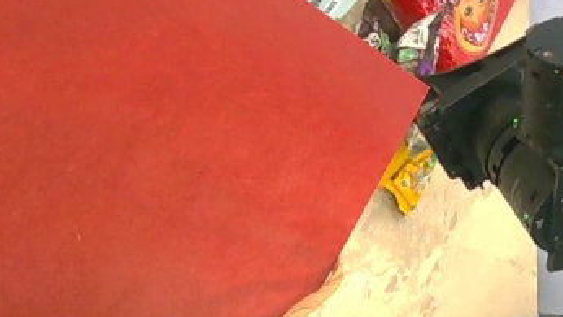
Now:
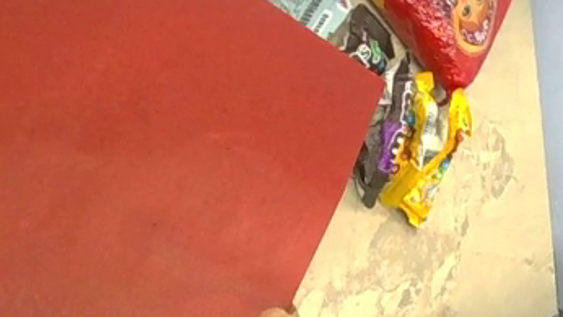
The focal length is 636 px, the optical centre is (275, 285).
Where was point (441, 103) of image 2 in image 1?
hidden
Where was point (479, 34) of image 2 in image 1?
[478, 35]
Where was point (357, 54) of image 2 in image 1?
[367, 41]
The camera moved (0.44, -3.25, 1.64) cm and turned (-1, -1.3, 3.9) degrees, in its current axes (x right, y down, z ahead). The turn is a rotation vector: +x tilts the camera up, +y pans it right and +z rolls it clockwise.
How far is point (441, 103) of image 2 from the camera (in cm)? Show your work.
In image 1: hidden, so can't triangulate
Depth by eye ≈ 59.9 cm
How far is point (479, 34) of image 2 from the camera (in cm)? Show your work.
In image 1: (478, 35)
Lens distortion: small
With the camera's turn undone = (478, 35) rotated by (1, 1.3, -3.9) degrees = (477, 6)
Disparity in y = 6 - 34 = -28 px
Pixels from centre = 6 - 285 = -279 px
Depth = (focal length · move down - pixels from centre · move ahead) / disparity = (636 · (-3.25) - (-279) · 1.64) / (-28) = (-2067 - (-457.56)) / (-28) = -1609.44 / (-28) = 57.5 cm
